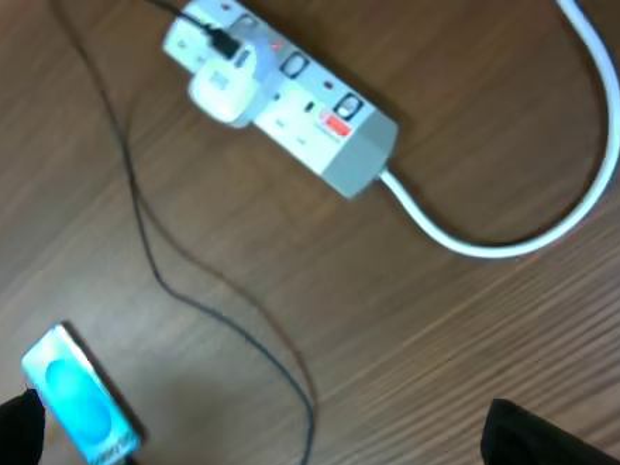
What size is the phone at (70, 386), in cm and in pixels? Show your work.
Physical span ≈ 14.6 cm
Edge pixels: (39, 339), (120, 461)
Apparent span = √((120 - 39)² + (461 - 339)²) = 146 px
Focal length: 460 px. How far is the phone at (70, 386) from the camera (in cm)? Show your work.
Depth = focal length × physical span / apparent span = 460 × 14.6 / 146 = 46.0 cm
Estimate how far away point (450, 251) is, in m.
0.352
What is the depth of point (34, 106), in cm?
45.9
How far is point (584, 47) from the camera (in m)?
0.320
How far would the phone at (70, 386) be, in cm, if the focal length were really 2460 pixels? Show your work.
Depth = focal length × physical span / apparent span = 2460 × 14.6 / 146 = 246.0 cm
